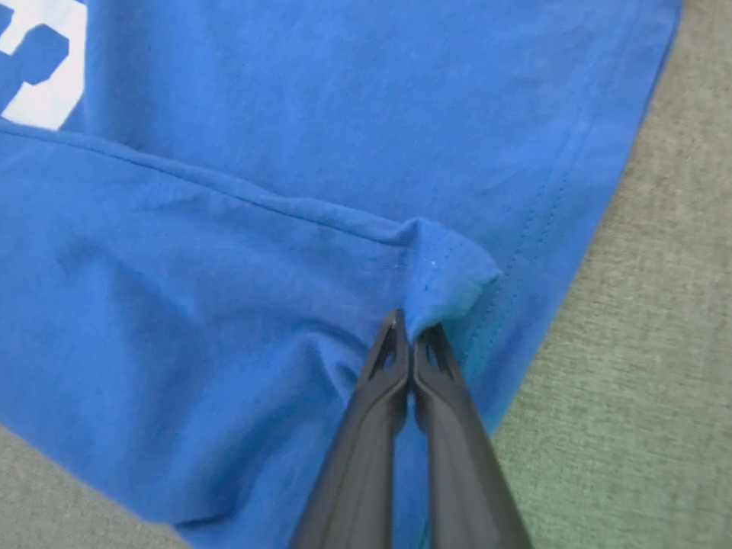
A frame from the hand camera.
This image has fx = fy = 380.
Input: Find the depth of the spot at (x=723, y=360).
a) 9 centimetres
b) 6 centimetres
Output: a
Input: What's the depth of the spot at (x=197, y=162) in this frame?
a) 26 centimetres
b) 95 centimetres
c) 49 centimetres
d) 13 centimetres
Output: d
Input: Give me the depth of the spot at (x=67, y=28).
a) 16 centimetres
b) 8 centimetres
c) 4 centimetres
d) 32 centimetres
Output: a
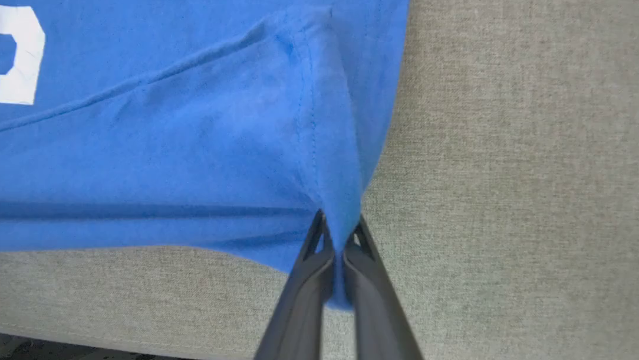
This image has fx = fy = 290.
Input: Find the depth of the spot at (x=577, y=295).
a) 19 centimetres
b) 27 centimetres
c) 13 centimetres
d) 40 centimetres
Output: c
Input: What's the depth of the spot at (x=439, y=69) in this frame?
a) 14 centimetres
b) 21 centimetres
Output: a
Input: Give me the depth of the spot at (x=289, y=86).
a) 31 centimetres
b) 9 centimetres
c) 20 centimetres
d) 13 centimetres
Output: d
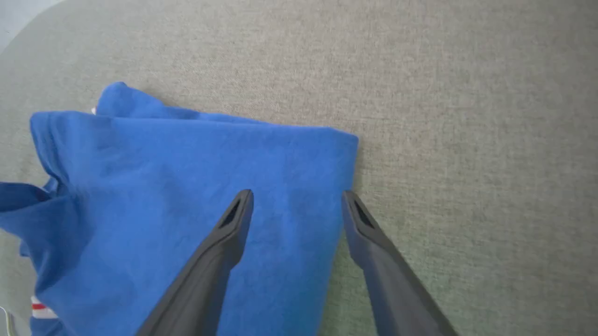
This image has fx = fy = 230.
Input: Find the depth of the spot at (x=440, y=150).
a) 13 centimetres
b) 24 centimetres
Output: a
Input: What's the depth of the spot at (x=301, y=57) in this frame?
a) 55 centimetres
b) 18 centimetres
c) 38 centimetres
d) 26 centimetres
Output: b
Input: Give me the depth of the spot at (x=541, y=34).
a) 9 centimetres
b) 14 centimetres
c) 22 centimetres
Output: b
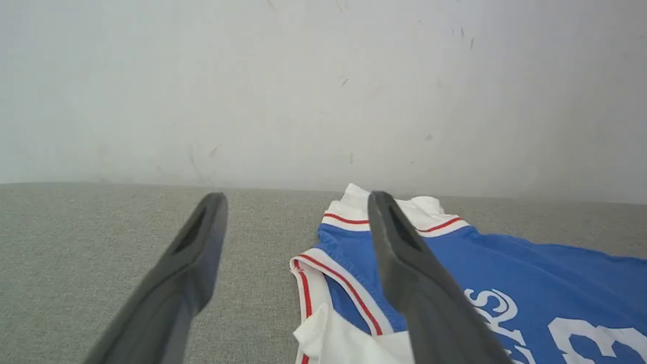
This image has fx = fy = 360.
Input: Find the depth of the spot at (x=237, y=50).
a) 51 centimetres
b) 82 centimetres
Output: a
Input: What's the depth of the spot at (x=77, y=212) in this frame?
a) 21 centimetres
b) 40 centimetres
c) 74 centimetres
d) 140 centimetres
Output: b
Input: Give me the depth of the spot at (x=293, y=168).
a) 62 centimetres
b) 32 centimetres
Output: a
